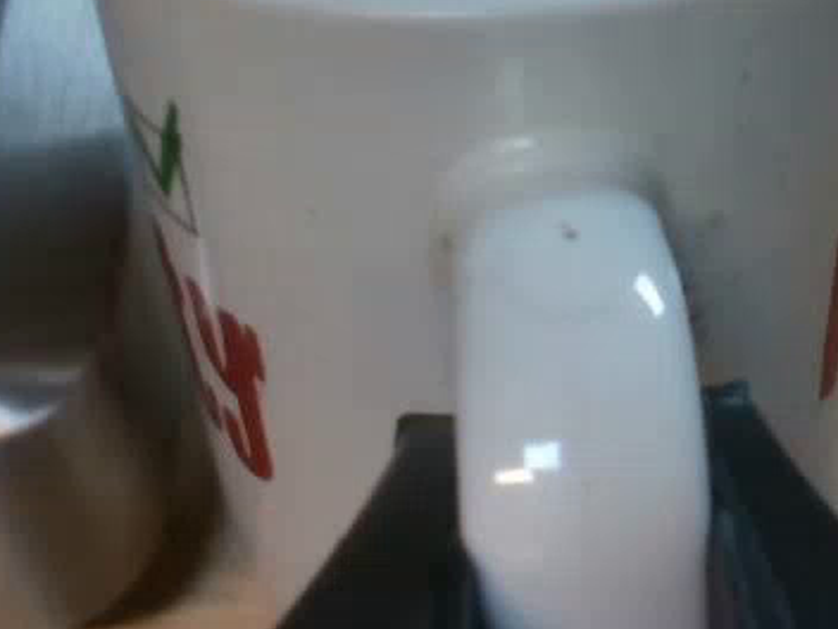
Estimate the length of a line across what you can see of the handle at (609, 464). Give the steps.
Real span ~ 1.6 cm
Endpoints: (461, 469), (706, 461)
Apparent span = sqrt((706 - 461)**2 + (469 - 461)**2) = 245 px
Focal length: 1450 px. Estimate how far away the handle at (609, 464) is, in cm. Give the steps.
Distance = focal length * real span / apparent span = 1450 * 1.6 / 245 = 9.5 cm
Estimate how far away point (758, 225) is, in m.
0.141
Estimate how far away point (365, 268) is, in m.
0.130
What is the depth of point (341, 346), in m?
0.135
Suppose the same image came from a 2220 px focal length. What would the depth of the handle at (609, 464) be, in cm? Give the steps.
Distance = focal length * real span / apparent span = 2220 * 1.6 / 245 = 14.5 cm
